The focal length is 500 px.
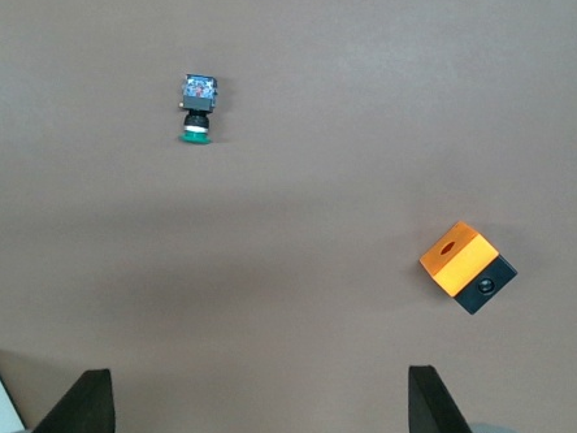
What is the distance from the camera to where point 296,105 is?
604 mm

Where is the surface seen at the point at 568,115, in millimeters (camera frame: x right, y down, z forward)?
(336, -122, 590)

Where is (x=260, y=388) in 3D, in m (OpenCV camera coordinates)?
(-0.037, 0.229, 0.683)

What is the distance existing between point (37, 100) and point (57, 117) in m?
0.033

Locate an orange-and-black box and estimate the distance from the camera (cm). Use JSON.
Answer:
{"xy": [467, 264], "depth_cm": 55.4}

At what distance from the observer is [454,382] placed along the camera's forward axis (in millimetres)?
667

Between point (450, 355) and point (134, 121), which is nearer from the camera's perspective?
point (134, 121)

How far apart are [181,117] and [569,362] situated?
0.587 metres

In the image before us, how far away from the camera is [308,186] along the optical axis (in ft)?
2.045

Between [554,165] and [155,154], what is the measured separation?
1.607 ft

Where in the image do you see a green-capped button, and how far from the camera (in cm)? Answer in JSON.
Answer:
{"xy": [196, 107], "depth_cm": 58.7}

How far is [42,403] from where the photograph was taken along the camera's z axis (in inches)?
27.59

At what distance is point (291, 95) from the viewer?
23.70 inches

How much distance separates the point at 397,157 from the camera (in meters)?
0.611

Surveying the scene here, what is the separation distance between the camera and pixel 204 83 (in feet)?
1.903

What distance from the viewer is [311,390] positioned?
68.0 centimetres

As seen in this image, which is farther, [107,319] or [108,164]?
[107,319]

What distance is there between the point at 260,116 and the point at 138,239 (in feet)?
0.730
